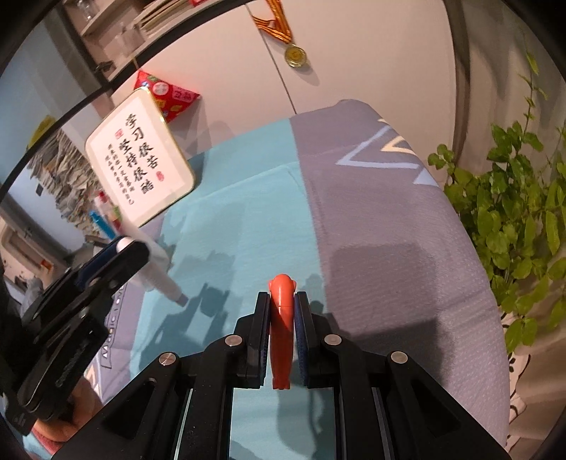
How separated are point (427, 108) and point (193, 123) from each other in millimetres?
724

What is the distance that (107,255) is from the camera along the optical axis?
12.6 centimetres

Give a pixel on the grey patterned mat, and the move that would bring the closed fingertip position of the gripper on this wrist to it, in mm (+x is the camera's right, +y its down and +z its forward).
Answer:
[389,230], offset (101, -47, 59)

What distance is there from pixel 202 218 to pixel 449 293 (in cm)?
31.2

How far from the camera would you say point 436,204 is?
0.180m

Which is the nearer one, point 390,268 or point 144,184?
point 390,268

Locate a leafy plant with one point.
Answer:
(513, 219)

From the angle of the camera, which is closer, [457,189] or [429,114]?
[457,189]

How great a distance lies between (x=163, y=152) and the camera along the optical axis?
32.2 centimetres

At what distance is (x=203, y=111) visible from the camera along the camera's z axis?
53.1 cm

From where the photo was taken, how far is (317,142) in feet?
1.009

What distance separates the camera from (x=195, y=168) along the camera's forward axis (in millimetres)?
416

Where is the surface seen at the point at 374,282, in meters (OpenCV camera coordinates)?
(0.077, 0.034, 0.167)

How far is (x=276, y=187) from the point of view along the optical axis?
0.279 metres

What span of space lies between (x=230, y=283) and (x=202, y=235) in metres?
0.098

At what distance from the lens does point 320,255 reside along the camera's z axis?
20.2 centimetres

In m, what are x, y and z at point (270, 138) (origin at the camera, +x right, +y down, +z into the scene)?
(-0.019, -0.188, 0.368)

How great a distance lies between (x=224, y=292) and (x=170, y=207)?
237 mm

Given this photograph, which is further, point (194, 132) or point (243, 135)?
point (194, 132)
